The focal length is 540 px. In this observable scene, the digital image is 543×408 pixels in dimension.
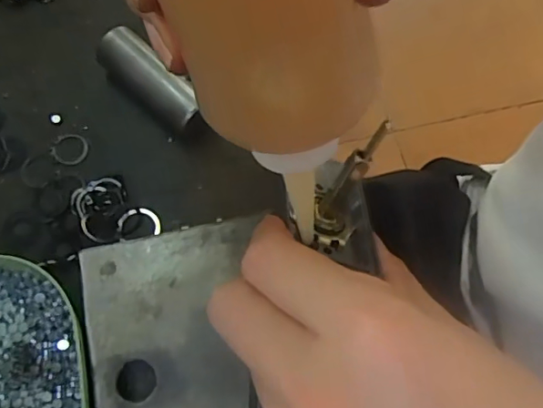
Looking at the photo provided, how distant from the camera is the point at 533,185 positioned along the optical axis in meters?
0.330

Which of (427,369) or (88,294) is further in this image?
(88,294)

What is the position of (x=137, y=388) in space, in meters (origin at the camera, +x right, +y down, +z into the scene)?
(-0.072, 0.099, 0.290)

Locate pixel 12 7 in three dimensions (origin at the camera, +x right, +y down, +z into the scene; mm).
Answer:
(-178, -135, 373)

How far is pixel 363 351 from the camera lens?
0.152 metres

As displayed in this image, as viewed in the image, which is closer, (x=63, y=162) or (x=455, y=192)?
(x=63, y=162)

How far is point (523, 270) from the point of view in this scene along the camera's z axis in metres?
0.333

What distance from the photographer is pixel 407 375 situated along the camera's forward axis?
0.150 metres

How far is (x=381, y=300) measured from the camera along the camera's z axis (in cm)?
16.0

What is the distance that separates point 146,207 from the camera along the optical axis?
326 millimetres

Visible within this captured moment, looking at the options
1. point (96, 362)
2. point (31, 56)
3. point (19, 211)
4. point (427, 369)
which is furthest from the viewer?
point (31, 56)

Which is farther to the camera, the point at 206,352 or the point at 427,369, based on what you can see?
the point at 206,352

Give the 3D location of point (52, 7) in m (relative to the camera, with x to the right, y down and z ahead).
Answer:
(-0.152, -0.136, 0.375)

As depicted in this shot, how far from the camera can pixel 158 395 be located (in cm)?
27.0

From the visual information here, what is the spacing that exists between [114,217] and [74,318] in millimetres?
67

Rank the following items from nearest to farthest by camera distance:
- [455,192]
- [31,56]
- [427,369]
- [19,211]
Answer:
[427,369]
[19,211]
[31,56]
[455,192]

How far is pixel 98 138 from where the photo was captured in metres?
0.342

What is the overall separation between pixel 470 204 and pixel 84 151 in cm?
30.7

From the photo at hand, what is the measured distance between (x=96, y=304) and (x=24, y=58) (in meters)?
0.183

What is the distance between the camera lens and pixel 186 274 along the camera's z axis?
29.3cm

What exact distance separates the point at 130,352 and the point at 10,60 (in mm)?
218

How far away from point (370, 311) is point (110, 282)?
17.9 cm

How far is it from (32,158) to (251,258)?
8.27 inches
